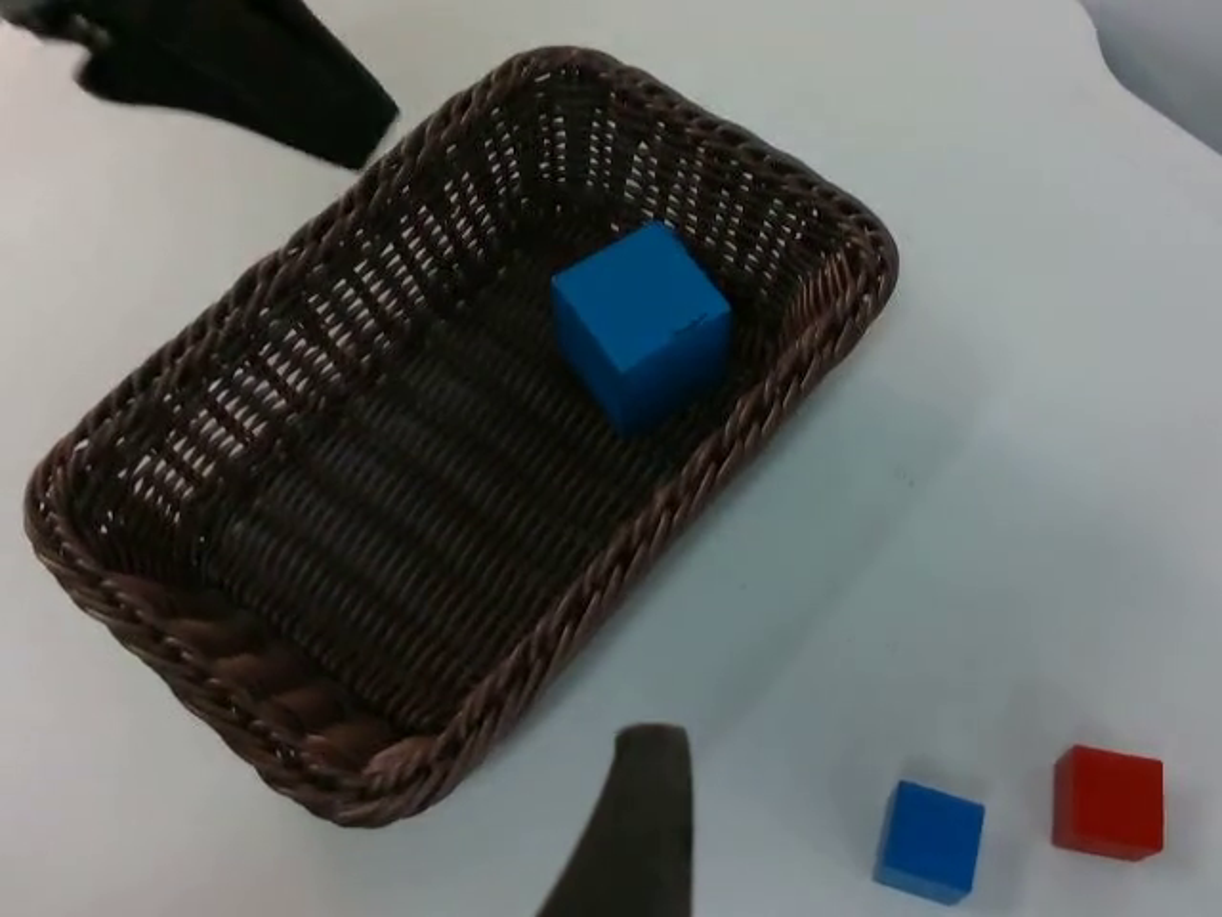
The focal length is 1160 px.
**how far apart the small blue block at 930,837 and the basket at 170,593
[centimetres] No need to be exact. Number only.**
27

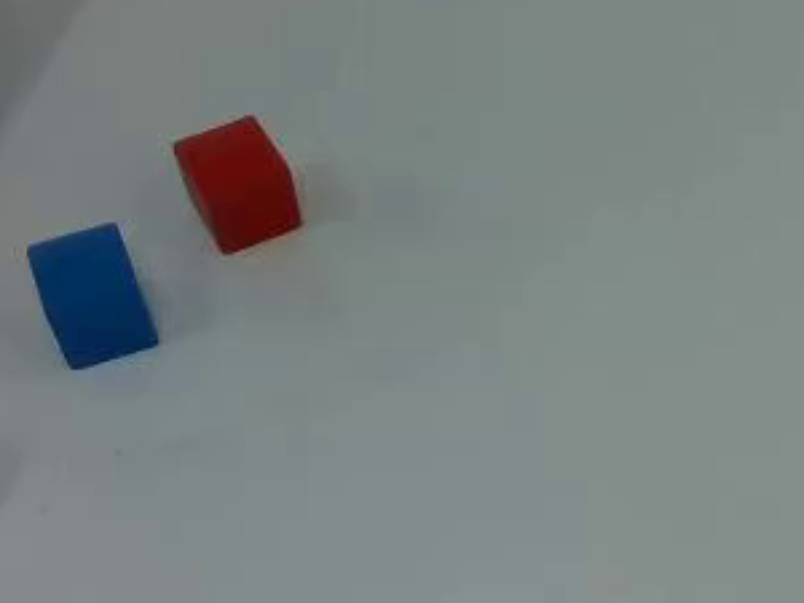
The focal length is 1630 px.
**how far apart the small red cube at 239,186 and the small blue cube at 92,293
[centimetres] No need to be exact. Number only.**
6

